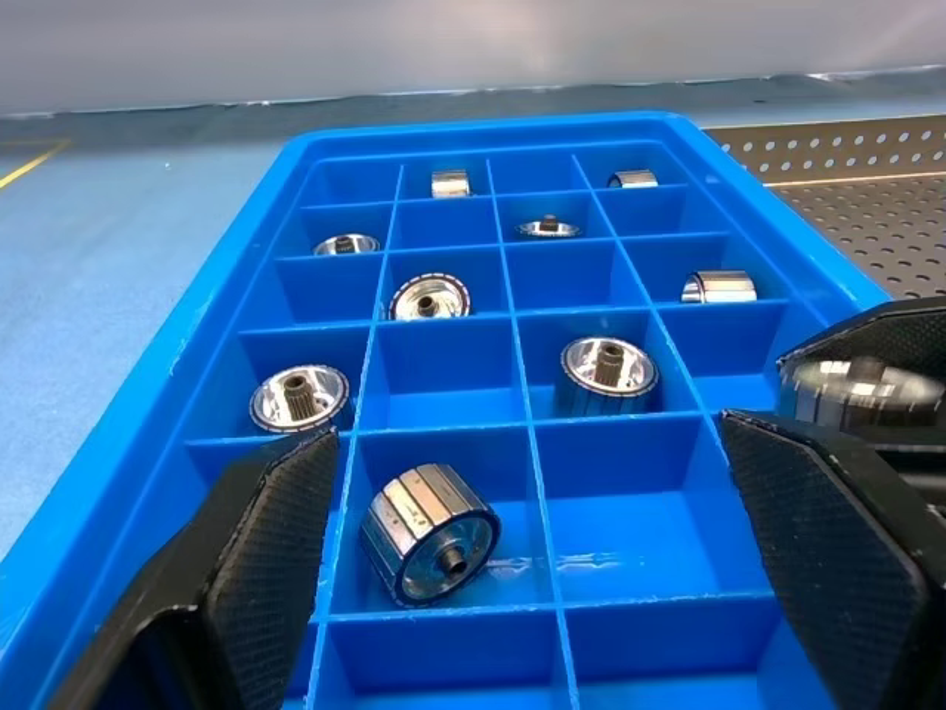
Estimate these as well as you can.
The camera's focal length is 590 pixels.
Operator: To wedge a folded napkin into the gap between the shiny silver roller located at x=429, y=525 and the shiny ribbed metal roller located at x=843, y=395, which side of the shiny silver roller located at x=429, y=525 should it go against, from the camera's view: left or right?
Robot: Right.
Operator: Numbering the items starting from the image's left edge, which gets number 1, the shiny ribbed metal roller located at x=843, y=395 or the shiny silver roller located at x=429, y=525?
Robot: The shiny silver roller.
